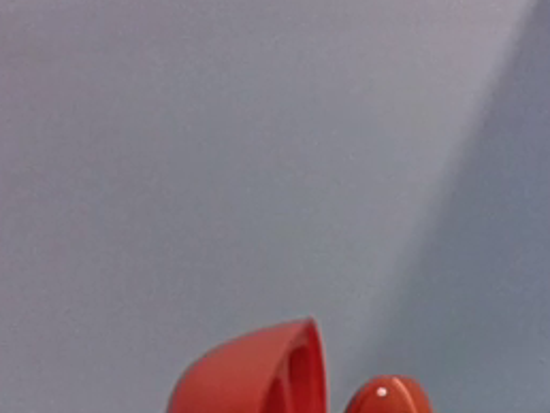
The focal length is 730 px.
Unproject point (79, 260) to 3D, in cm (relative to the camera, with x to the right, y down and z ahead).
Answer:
(-16.0, 4.2, 58.0)

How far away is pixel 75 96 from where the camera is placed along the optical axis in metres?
0.57

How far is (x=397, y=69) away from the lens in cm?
67.9

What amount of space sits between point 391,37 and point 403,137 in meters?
0.10

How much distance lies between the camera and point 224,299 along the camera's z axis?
63.3cm

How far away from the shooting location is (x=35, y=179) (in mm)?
560

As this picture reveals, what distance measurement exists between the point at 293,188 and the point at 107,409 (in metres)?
0.25

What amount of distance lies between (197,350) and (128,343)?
6.2 cm

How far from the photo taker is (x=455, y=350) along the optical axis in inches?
29.16

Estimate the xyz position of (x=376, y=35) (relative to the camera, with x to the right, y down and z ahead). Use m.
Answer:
(0.093, -0.162, 0.666)

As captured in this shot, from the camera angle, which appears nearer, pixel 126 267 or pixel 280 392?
pixel 280 392

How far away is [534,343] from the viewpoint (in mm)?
786

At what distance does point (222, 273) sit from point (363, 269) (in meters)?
0.14

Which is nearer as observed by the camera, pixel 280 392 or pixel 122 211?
pixel 280 392

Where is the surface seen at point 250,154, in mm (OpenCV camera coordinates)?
(-21, -45, 630)

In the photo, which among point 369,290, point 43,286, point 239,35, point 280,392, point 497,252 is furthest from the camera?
point 497,252

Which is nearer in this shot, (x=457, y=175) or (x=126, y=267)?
(x=126, y=267)

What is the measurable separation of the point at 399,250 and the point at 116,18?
0.34m

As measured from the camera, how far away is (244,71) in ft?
2.04

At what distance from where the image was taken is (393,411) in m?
0.10

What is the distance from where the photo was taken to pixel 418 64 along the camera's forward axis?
68.8cm

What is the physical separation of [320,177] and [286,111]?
0.224 feet

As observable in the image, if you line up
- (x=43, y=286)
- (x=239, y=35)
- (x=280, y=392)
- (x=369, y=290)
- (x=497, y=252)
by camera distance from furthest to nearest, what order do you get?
(x=497, y=252) → (x=369, y=290) → (x=239, y=35) → (x=43, y=286) → (x=280, y=392)
